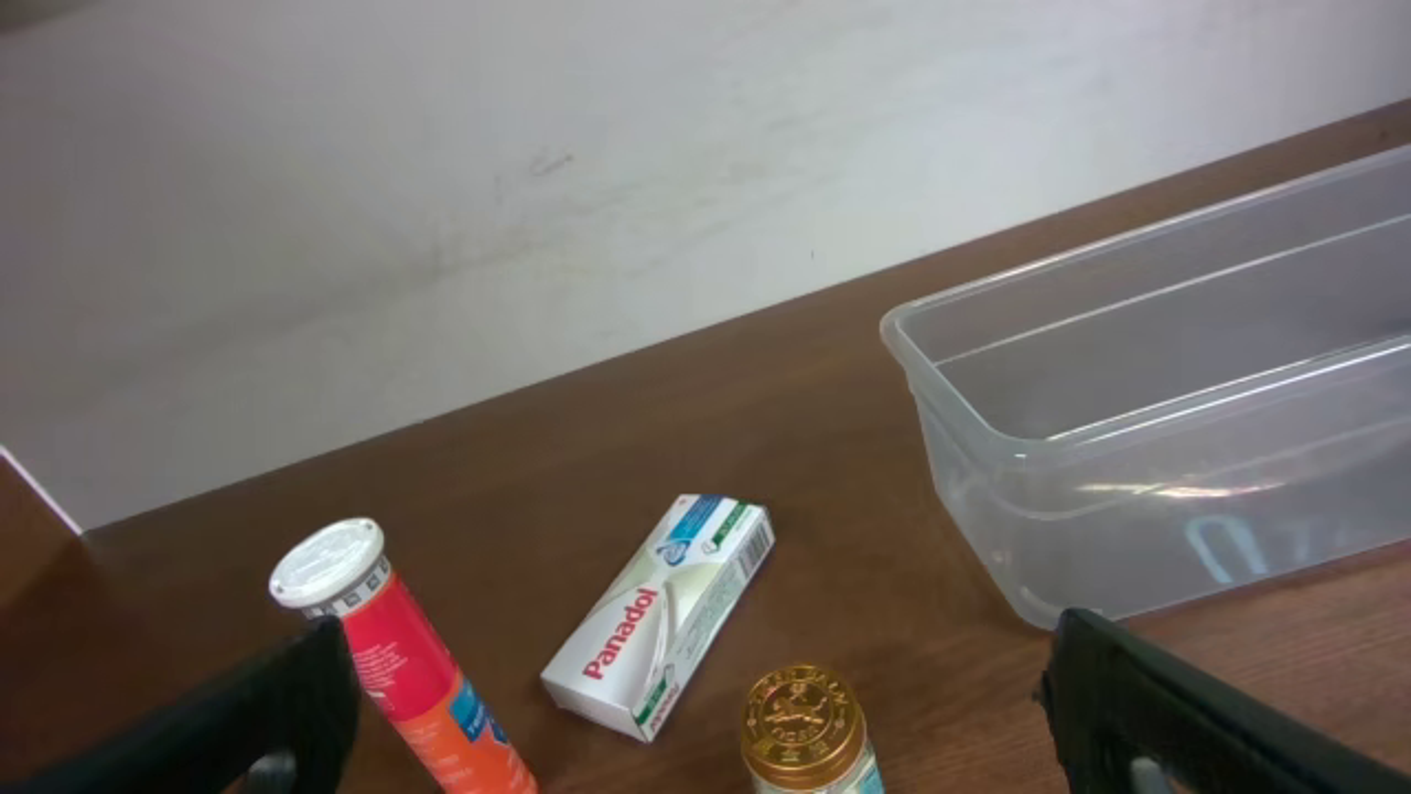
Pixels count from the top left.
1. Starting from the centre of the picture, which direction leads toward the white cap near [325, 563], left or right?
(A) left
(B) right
A
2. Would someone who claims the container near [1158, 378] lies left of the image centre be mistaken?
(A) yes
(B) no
A
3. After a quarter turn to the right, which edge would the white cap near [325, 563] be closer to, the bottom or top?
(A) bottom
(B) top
B
